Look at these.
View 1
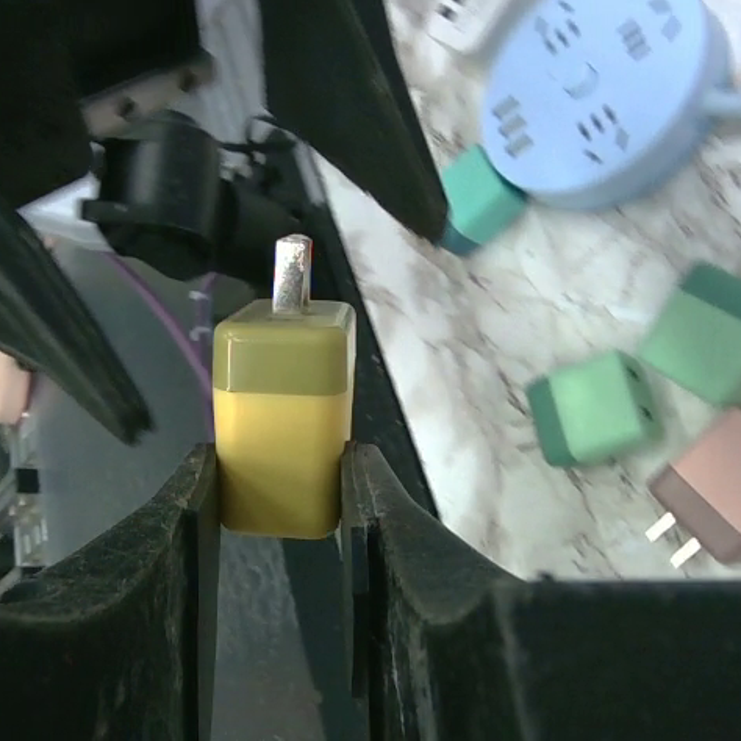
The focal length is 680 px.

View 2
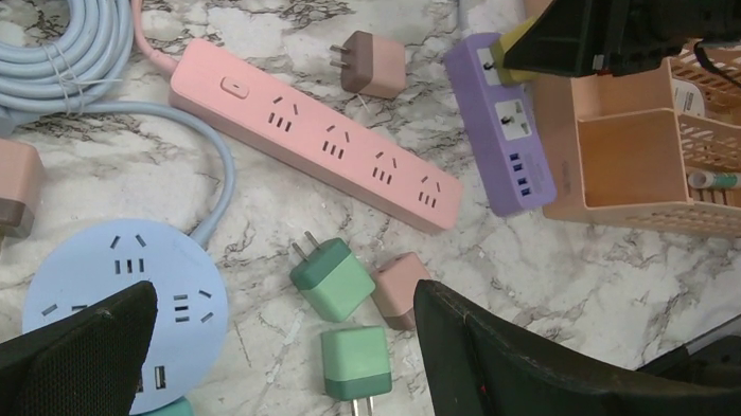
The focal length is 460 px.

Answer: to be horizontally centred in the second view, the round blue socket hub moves right.
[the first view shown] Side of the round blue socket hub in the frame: right.
